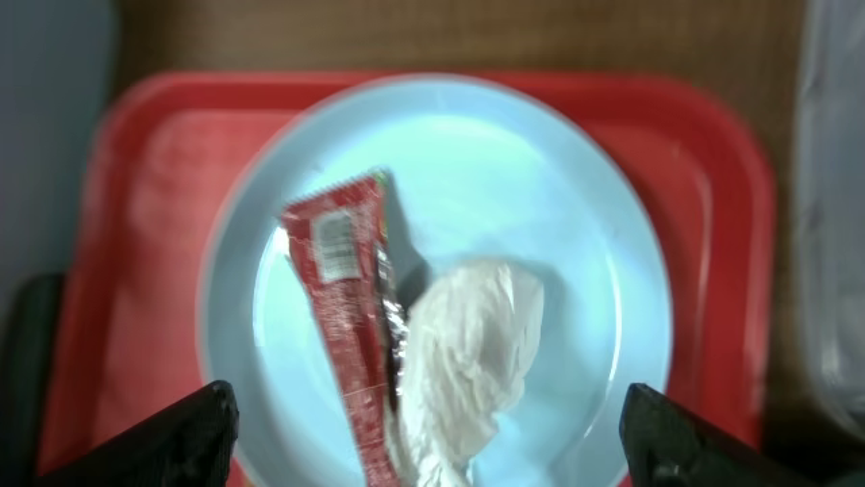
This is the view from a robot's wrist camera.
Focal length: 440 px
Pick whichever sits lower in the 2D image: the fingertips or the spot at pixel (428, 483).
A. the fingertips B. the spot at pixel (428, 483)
B.

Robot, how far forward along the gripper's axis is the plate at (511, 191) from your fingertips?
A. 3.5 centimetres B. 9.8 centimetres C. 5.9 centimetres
B.

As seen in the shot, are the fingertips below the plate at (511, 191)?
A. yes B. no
A.

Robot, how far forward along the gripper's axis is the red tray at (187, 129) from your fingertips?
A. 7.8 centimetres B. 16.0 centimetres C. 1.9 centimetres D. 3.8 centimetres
B.

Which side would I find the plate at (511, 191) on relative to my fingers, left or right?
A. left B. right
B.

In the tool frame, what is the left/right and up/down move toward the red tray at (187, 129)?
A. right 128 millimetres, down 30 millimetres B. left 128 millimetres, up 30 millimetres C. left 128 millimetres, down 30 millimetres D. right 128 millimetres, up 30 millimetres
B.

